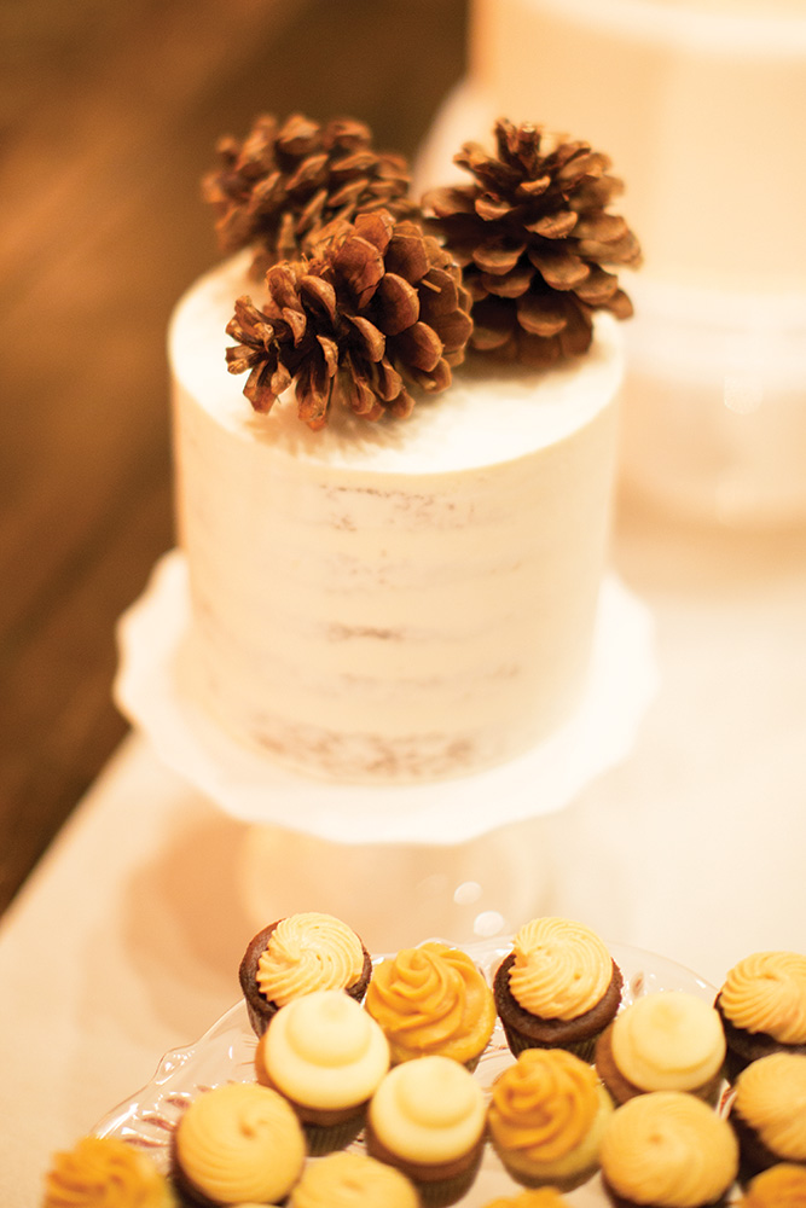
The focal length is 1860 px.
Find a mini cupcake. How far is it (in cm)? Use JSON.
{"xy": [324, 1063], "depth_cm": 54.2}
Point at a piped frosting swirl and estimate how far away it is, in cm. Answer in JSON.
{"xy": [432, 1003], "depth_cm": 56.1}
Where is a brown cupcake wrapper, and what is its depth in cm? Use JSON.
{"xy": [433, 1177], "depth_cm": 53.3}
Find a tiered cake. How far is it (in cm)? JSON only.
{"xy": [393, 532], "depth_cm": 61.4}
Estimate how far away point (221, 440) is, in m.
0.62
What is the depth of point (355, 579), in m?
0.62
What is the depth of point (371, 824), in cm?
65.7
